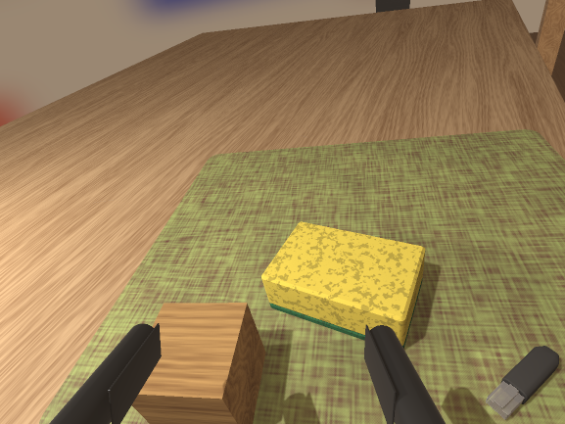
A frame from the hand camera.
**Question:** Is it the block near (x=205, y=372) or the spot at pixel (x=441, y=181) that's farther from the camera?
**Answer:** the spot at pixel (x=441, y=181)

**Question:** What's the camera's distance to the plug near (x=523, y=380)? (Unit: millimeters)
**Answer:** 190 mm

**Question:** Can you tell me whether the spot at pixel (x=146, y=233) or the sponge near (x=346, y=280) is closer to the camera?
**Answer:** the sponge near (x=346, y=280)

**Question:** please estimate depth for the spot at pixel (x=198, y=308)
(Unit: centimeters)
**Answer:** 21.6 cm

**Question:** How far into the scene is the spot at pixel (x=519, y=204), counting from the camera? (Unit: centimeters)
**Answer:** 31.7 cm

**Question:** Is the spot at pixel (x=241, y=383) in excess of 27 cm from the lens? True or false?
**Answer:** false

